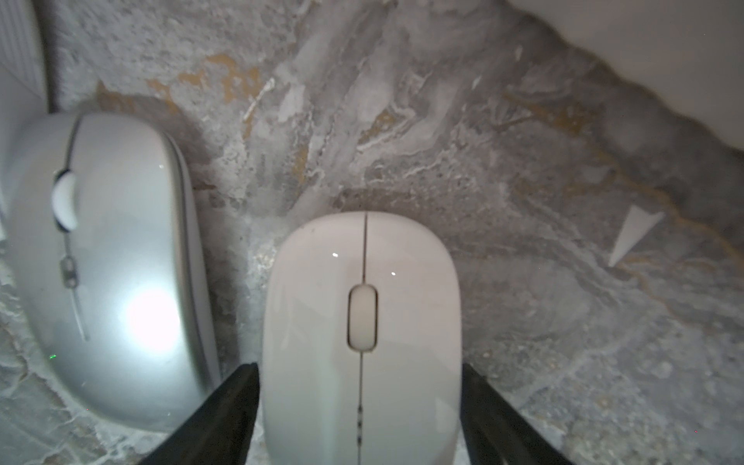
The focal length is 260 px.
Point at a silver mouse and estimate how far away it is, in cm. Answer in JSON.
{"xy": [108, 262], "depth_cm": 7.6}
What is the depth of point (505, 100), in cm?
7.5
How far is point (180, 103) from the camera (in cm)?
8.3
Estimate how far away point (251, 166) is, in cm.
8.6
